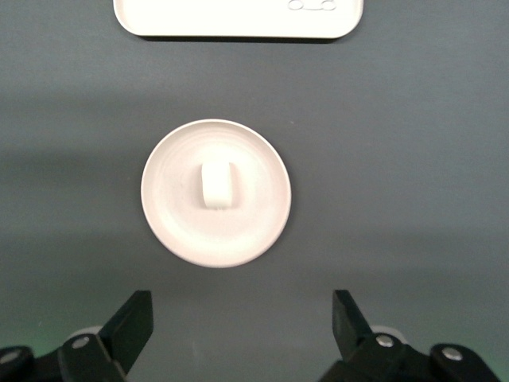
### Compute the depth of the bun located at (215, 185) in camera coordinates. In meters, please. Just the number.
0.386

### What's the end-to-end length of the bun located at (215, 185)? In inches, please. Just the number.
2.4

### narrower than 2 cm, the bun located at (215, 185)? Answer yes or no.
no

